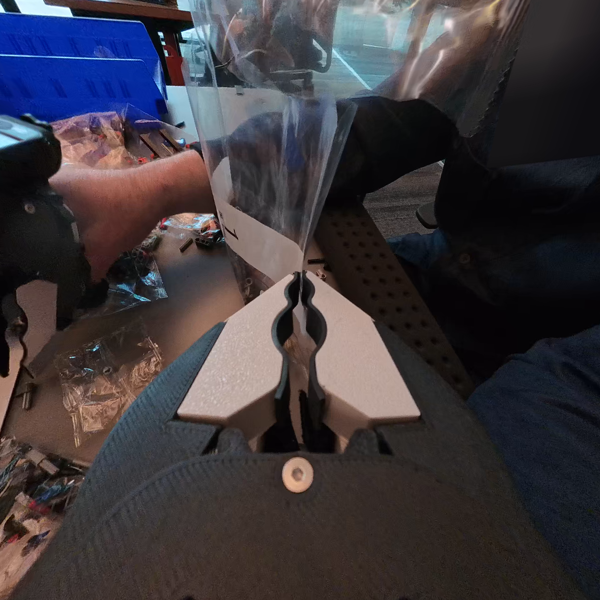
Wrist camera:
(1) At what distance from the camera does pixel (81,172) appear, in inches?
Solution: 8.1 in, roughly.
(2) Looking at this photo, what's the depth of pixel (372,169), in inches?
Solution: That's 14.6 in.
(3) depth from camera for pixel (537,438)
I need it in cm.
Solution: About 16.8 cm from the camera.
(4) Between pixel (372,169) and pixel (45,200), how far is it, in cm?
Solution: ~36.5 cm
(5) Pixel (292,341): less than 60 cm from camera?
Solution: yes
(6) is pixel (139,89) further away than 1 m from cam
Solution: no
